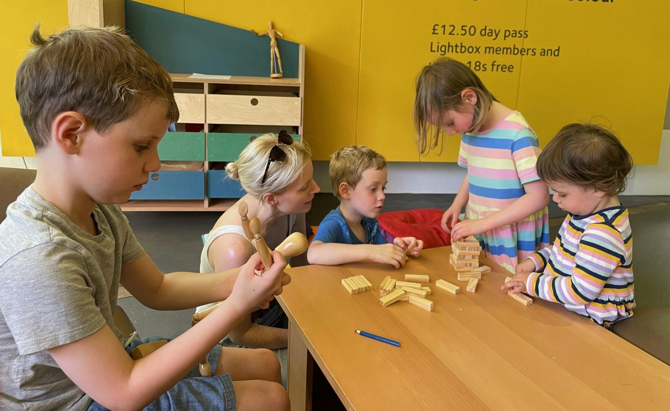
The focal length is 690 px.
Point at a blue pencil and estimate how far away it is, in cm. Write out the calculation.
Location: (378, 338)
Opposite edges: (355, 331), (399, 344)
Size in pixels = sqrt((399 - 355)^2 + (344 - 331)^2) = 46 px
Real size: about 8.4 cm
Distance = focal length * real size / size in pixels = 690 * 8.4 / 46 = 126.0 cm
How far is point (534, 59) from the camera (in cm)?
358.2
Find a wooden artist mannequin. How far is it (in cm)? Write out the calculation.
Location: (263, 250)
Opposite edges: (200, 374), (294, 232)
Size in pixels = sqrt((294 - 200)^2 + (374 - 232)^2) = 170 px
Real size: about 28.2 cm
Distance = focal length * real size / size in pixels = 690 * 28.2 / 170 = 114.5 cm
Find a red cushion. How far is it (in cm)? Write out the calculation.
Location: (416, 226)
Opposite edges: (377, 217), (450, 235)
Size in pixels = sqrt((450 - 377)^2 + (235 - 217)^2) = 75 px
Real size: about 27.0 cm
Distance = focal length * real size / size in pixels = 690 * 27.0 / 75 = 248.4 cm
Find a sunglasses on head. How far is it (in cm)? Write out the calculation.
Location: (277, 151)
Opposite edges: (261, 185), (287, 132)
Size in pixels = sqrt((287 - 261)^2 + (185 - 132)^2) = 59 px
Real size: about 14.5 cm
Distance = focal length * real size / size in pixels = 690 * 14.5 / 59 = 169.6 cm
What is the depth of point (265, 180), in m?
1.726
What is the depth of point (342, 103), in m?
3.453
